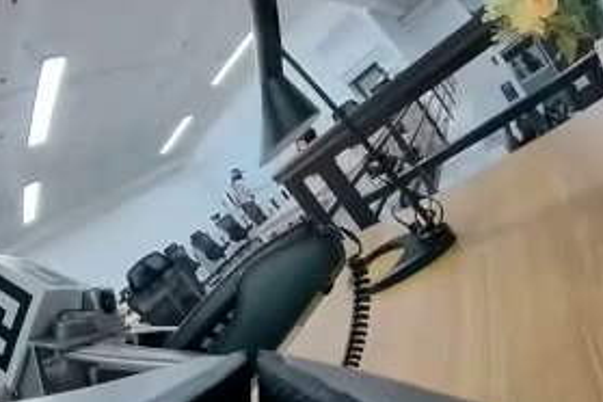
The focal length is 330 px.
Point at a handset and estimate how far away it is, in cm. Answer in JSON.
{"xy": [271, 284], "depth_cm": 18.6}
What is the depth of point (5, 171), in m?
3.743
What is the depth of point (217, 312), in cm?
18.8
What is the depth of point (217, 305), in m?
0.190
